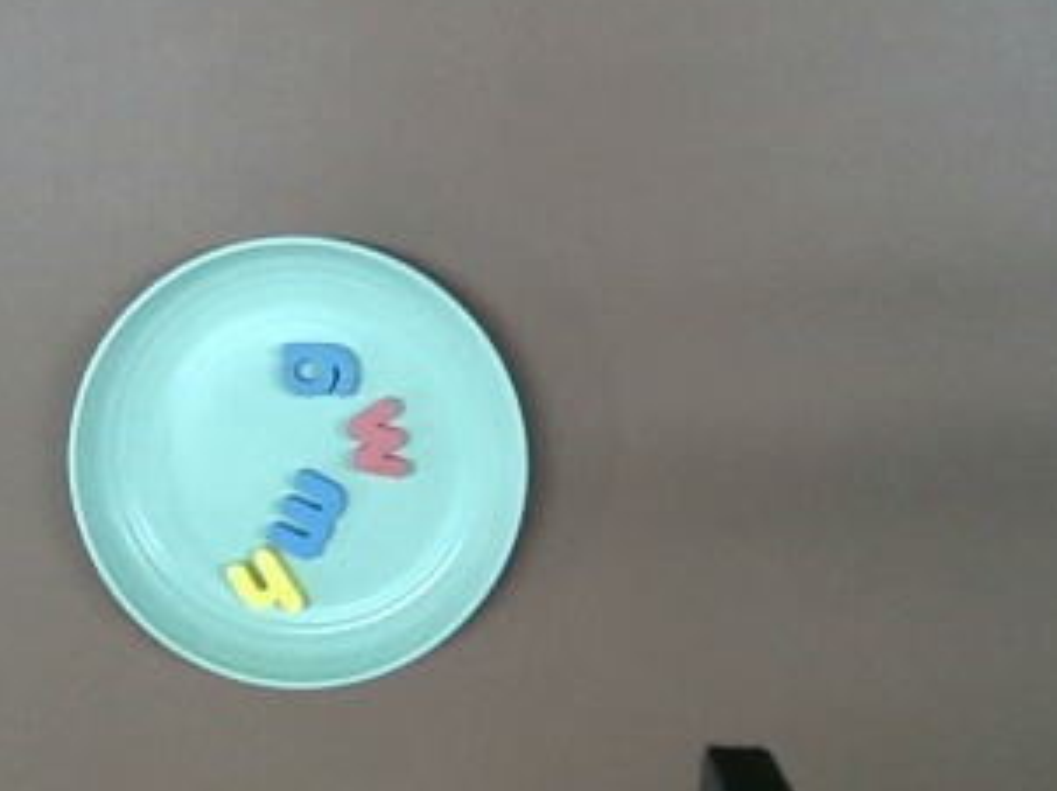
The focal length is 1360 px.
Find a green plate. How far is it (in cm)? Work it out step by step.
Pixel: (187, 414)
Endpoints: (68, 462), (530, 462)
Apparent span = 530 − 68 = 462 px
Real span ≈ 20.1 cm
Depth = focal length × real span / apparent span = 1360 × 20.1 / 462 = 59.2 cm
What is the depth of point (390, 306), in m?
0.593
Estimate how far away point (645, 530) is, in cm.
60.9
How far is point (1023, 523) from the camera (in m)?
0.602
